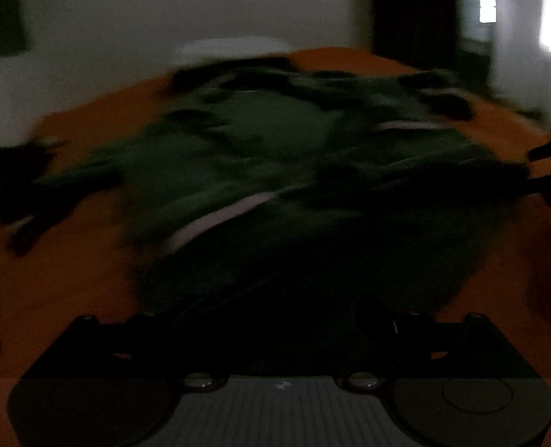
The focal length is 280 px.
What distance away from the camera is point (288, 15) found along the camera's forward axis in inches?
45.62

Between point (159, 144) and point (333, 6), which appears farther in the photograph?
point (333, 6)

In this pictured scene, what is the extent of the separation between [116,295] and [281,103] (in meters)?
0.484

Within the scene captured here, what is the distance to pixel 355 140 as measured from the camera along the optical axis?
15.12 inches

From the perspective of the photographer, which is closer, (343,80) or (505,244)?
(505,244)

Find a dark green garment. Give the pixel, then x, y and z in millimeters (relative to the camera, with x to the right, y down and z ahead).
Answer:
(280, 158), at (6, -85, 362)

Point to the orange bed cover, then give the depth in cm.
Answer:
(72, 263), 26.9 cm

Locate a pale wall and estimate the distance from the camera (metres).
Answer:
(166, 12), 0.934 metres

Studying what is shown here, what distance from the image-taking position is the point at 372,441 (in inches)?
1.57

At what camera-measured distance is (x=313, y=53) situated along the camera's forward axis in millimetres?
1007

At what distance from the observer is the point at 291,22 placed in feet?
3.899

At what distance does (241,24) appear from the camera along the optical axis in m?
1.107

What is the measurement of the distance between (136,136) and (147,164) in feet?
0.439

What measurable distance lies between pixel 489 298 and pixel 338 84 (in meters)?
0.532

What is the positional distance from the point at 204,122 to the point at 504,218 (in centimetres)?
46.3

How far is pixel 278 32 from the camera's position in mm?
1198

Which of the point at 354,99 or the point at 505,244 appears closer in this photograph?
the point at 505,244

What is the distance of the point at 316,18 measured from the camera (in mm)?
1220

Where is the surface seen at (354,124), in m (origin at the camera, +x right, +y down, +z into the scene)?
(0.126, -0.162, 0.422)

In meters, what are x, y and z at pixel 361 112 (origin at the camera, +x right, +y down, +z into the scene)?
(0.148, -0.195, 0.443)
